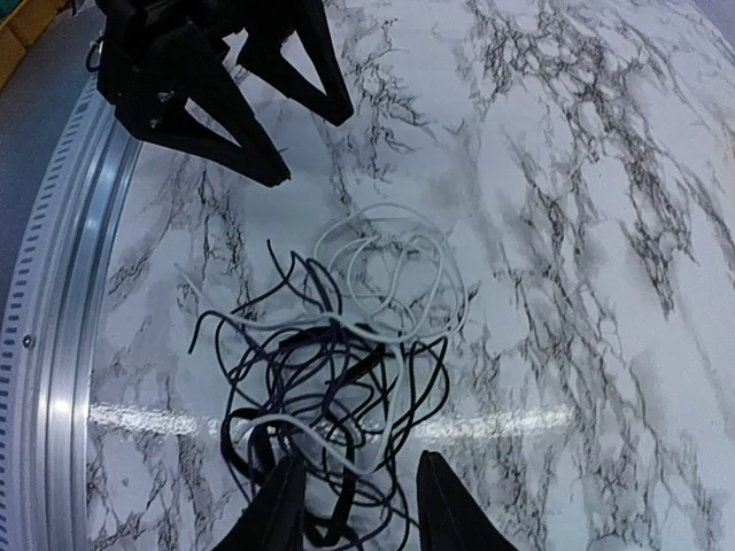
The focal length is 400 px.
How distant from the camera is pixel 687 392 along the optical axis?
181 millimetres

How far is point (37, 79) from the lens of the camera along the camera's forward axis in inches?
15.33

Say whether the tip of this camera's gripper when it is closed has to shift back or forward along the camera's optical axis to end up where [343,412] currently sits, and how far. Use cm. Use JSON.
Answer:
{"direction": "forward", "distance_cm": 10.6}

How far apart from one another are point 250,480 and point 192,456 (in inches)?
1.70

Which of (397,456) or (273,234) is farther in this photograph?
(273,234)

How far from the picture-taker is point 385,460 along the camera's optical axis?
0.190 m

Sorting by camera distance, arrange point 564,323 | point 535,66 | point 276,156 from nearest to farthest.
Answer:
point 276,156
point 564,323
point 535,66

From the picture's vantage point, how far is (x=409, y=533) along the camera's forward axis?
17.4 centimetres

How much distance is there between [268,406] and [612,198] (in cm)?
26.1

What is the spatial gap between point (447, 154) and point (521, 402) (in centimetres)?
16.6

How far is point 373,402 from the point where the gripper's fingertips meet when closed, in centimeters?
11.0

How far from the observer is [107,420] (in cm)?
20.9

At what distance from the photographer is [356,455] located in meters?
0.192

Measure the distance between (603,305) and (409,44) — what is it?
264 mm

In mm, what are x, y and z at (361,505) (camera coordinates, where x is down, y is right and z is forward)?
(121, 1, 182)

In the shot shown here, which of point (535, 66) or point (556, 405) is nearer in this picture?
point (556, 405)

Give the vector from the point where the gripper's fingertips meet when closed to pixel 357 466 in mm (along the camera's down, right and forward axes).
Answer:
(49, -1, 95)

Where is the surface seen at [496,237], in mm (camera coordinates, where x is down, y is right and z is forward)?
(-22, 85, 232)

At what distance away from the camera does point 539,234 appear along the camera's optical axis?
230 millimetres

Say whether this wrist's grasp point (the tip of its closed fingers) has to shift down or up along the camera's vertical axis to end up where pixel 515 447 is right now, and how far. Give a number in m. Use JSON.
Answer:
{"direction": "down", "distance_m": 0.041}

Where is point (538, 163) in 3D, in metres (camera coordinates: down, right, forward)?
(-0.076, 0.125, 0.250)

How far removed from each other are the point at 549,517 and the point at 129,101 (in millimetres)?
290

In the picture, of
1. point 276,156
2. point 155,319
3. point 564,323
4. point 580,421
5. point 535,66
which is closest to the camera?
point 276,156

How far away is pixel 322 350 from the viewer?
0.215 m

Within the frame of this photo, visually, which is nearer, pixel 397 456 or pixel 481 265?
pixel 397 456

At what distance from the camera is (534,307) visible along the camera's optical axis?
0.214m

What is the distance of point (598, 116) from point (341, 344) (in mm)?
267
